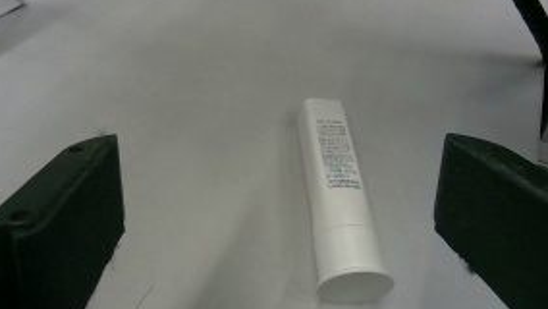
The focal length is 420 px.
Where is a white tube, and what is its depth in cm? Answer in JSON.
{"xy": [356, 280], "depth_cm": 14.1}
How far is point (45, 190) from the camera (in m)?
0.07
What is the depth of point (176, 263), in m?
0.16
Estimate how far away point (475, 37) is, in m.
0.29
